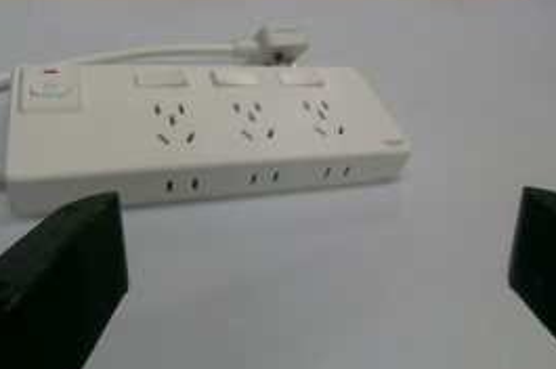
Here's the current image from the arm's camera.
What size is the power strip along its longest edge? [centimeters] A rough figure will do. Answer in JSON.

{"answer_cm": 21}

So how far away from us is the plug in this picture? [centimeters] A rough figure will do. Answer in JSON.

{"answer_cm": 31}

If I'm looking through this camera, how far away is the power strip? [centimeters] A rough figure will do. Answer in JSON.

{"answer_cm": 23}

